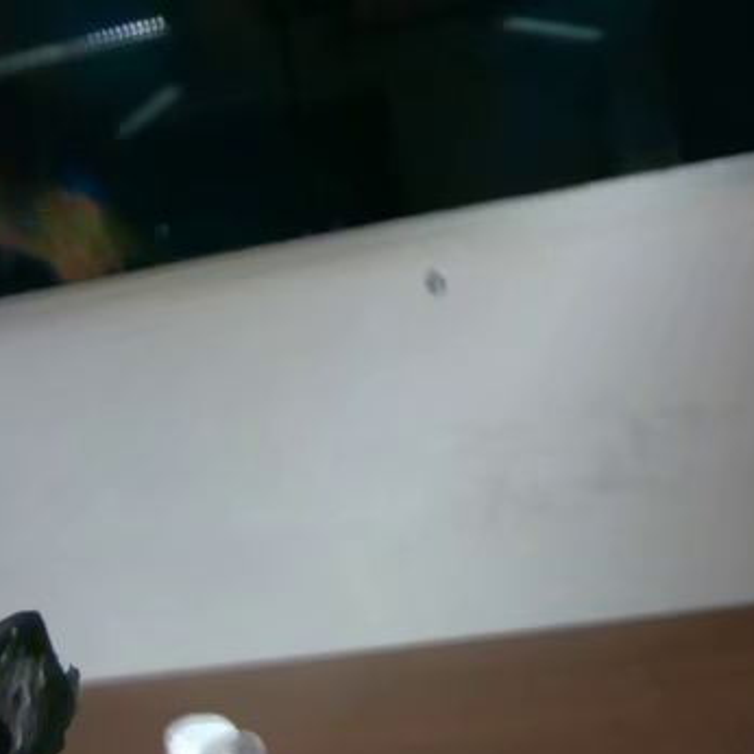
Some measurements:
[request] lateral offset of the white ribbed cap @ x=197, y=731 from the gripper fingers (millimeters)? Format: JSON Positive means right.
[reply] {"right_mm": -96}
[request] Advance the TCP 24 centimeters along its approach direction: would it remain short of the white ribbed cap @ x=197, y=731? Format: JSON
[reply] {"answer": false}
